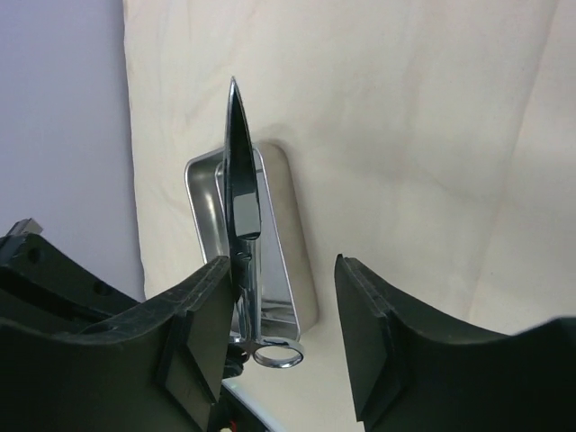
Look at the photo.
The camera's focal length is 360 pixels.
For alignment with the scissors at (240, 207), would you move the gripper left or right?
Left.
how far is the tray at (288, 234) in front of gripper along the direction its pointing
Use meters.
Around 0.152 meters.
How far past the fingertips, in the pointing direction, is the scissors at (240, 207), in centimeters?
Around 1.4 centimeters.
